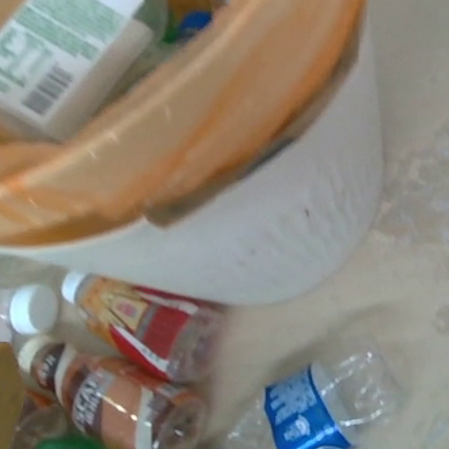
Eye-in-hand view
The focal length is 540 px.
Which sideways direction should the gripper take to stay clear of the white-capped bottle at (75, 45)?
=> Right
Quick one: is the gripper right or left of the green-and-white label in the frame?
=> Right
